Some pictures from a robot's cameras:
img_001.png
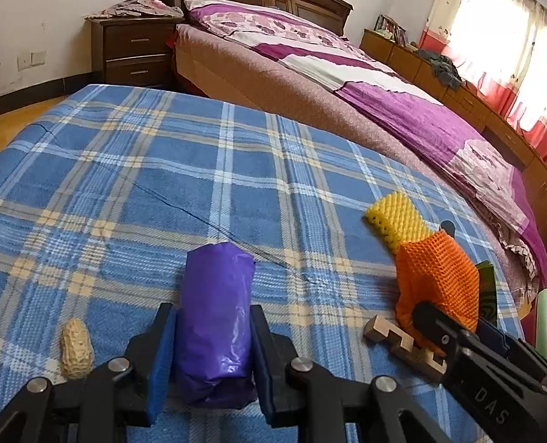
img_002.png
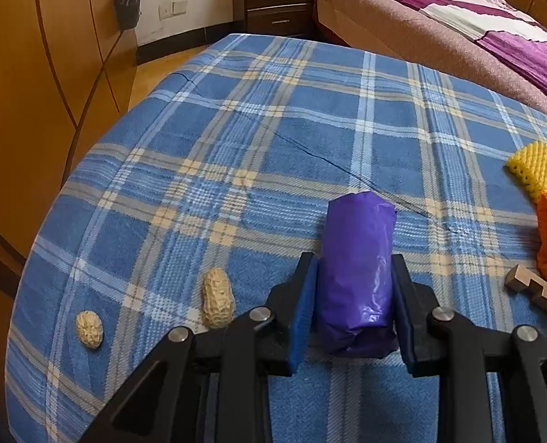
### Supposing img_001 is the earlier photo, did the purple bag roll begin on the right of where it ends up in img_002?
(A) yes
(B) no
B

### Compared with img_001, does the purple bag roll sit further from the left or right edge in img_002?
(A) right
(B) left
B

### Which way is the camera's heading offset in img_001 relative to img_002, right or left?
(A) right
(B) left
A

